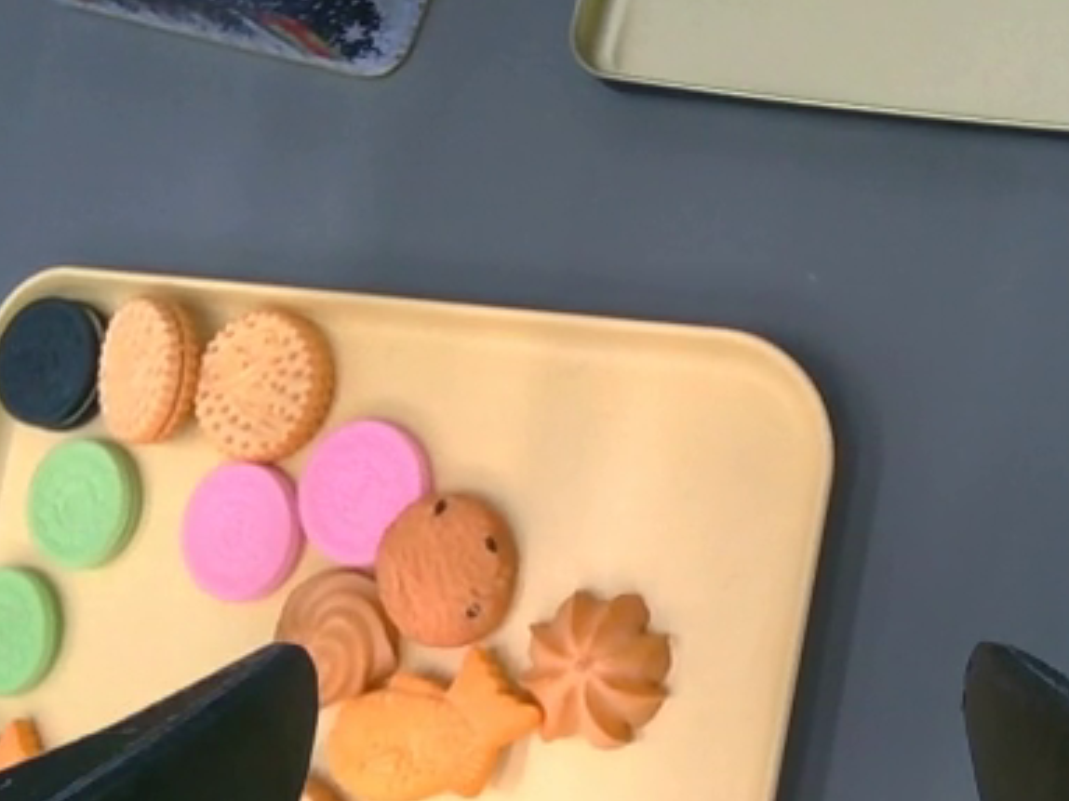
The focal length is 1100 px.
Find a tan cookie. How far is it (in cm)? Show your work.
Location: (269, 369)
Endpoints: (256, 462), (275, 310)
Span in the image = √((275 - 256)² + (462 - 310)²) = 153 px
Actual span ≈ 4.8 cm
Depth = focal length · actual span / span in the image = 1100 · 4.8 / 153 = 34.5 cm
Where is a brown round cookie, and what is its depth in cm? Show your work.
Location: (450, 559)
Endpoints: (447, 495), (447, 646)
Span in the image = 646 - 495 = 151 px
Actual span ≈ 4.3 cm
Depth = focal length · actual span / span in the image = 1100 · 4.3 / 151 = 31.3 cm
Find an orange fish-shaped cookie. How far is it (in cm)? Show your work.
Location: (414, 740)
Endpoints: (415, 677), (452, 791)
Span in the image = √((452 - 415)² + (791 - 677)²) = 120 px
Actual span ≈ 3.4 cm
Depth = focal length · actual span / span in the image = 1100 · 3.4 / 120 = 31.2 cm
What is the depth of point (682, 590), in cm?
29.5
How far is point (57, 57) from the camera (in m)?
0.405
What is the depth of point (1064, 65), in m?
0.274
